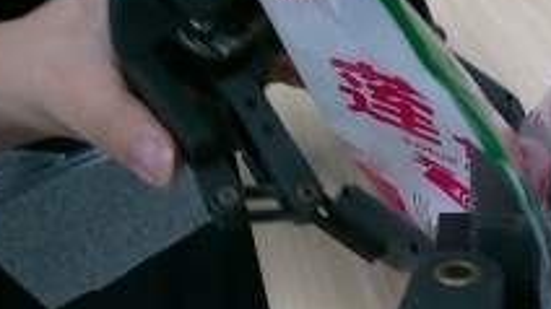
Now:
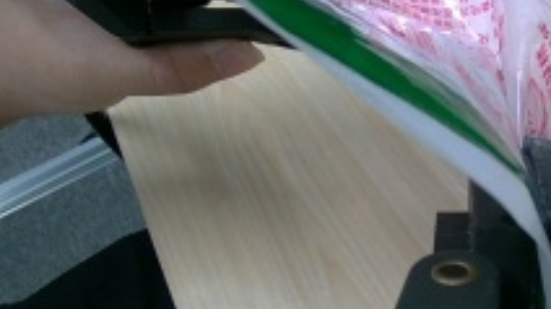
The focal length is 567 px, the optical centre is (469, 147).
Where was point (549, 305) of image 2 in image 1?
moved
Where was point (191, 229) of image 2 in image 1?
[284, 265]
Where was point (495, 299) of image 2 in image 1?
on the gripper
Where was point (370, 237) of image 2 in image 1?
out of view
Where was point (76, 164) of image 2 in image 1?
hidden
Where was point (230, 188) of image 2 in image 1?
hidden
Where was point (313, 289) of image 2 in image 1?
out of view
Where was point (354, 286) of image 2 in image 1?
out of view
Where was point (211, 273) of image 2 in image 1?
out of view
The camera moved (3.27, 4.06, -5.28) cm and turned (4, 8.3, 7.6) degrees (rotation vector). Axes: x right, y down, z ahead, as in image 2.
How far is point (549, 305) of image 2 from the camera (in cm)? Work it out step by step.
In image 1: it moved, so can't triangulate
Depth by eye ≈ 7.9 cm
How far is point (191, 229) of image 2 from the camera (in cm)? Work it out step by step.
In image 1: (284, 265)
Lens distortion: small
Corrected for the turn = (284, 265) rotated by (-4, -8.3, -7.6) degrees = (205, 347)
Parallax in y = 347 − 229 = 118 px
Pixels from centre = 347 − 147 = 200 px
Depth = (focal length × move down − pixels from centre × move ahead) ÷ parallax = (567 × 4.06 − 200 × (-5.28)) ÷ 118 = (2302.02 − (-1056)) ÷ 118 = 3358.02 ÷ 118 = 28.5 cm
